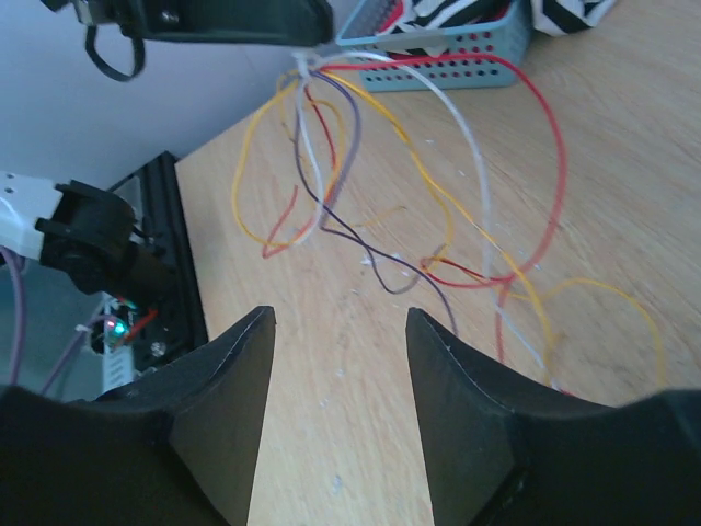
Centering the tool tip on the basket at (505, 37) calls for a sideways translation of 157mm to the right.
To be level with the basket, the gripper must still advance 363mm.
